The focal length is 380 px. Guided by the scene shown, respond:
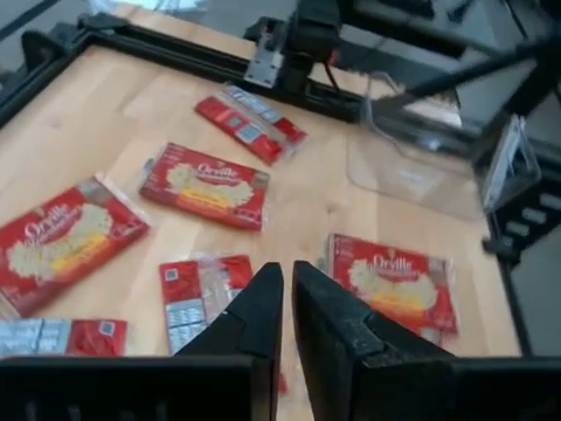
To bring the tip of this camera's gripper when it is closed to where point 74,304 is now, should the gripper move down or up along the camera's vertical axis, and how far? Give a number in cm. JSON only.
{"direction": "down", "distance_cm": 7.5}

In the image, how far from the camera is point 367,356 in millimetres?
59

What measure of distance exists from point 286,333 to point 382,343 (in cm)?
36.3

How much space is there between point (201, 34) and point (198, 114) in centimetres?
23.7

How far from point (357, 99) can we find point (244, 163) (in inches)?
10.73

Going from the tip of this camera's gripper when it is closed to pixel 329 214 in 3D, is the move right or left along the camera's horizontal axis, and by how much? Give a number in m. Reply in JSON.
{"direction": "right", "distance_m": 0.064}

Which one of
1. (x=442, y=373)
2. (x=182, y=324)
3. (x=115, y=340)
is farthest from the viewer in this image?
(x=182, y=324)

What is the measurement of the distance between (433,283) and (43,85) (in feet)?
2.013

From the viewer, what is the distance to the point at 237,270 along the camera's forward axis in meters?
0.437

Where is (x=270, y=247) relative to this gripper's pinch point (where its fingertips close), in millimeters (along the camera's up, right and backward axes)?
(-26, -15, -363)

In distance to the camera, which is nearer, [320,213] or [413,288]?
[413,288]

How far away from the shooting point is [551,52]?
0.560 metres

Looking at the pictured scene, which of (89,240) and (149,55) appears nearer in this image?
(89,240)

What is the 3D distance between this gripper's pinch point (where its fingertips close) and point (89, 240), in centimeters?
35.6

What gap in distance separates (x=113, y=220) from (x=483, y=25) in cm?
98.1

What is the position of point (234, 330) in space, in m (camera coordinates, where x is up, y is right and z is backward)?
(-0.021, -0.008, -0.065)

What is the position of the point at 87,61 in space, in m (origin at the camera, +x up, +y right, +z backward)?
(0.248, -0.322, -0.605)

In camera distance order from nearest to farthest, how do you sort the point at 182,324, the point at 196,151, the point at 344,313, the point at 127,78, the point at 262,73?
the point at 344,313, the point at 182,324, the point at 196,151, the point at 127,78, the point at 262,73

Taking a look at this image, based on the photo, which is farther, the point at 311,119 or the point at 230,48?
the point at 230,48

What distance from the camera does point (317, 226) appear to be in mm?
516

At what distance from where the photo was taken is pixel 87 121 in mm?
522

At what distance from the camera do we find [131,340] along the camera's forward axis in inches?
14.10

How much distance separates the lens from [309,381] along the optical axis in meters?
0.088

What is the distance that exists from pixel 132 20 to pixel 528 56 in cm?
66.5

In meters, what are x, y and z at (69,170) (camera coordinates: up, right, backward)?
(0.052, -0.269, -0.462)

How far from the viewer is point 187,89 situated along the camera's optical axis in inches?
24.74

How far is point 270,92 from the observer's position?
0.665 metres
